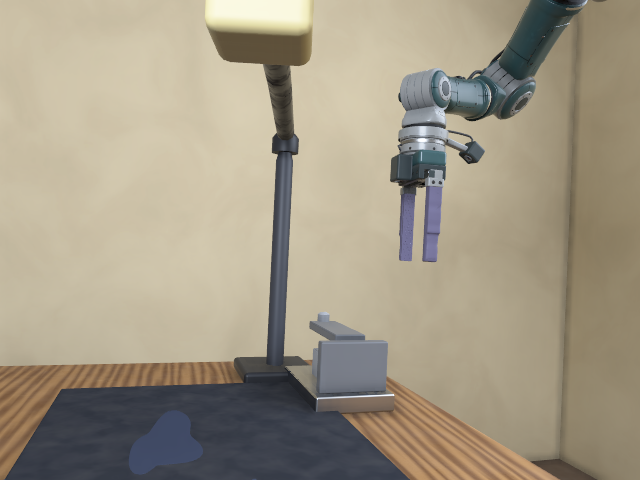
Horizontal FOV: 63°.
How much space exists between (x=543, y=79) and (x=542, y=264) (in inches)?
35.41

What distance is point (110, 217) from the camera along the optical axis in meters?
1.968

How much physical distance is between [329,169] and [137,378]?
1394 millimetres

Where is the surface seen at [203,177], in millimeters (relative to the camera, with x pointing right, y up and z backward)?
(-460, 247, -2069)

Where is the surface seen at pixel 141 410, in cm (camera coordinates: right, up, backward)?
(-27.5, -26.2, -80.6)

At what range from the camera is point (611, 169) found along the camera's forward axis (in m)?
2.370

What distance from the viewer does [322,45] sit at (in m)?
2.213

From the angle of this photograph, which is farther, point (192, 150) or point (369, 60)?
point (369, 60)

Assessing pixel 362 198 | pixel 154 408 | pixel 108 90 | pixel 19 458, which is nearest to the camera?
pixel 19 458

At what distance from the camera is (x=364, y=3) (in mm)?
2269

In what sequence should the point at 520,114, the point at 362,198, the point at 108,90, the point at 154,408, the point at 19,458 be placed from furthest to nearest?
1. the point at 520,114
2. the point at 362,198
3. the point at 108,90
4. the point at 154,408
5. the point at 19,458

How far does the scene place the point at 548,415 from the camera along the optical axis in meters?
2.565

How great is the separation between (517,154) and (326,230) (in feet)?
3.372

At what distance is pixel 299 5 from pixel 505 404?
2452 mm

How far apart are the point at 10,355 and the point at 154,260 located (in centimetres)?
59.2

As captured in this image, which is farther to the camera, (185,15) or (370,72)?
(370,72)

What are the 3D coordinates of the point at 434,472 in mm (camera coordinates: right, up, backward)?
(141, -287, -648)

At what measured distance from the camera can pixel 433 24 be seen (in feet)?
7.774

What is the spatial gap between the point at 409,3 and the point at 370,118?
0.556 metres

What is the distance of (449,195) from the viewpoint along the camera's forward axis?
2397 mm

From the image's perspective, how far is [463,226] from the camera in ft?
7.938

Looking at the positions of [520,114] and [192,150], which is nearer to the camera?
[192,150]

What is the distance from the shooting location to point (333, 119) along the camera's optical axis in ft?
7.313
